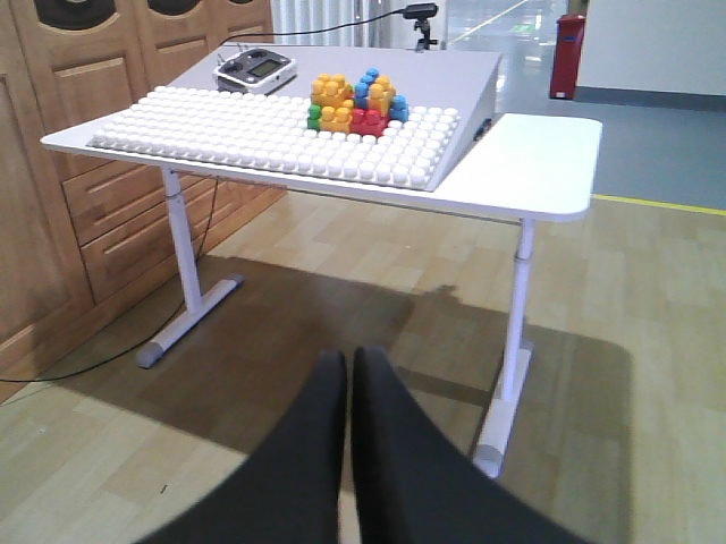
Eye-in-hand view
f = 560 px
Prompt: Can you tell me whether the surface at (285,332) or the surface at (222,69) is closer to the camera?
Response: the surface at (222,69)

Prompt: Distance of the surface at (69,91) from the lens?
Response: 1.50 m

Prompt: how far away is the surface at (229,271) from the camera in this shot
Response: 2.07 m

Prompt: Find the depth of the surface at (606,479).
Response: 1.22 m

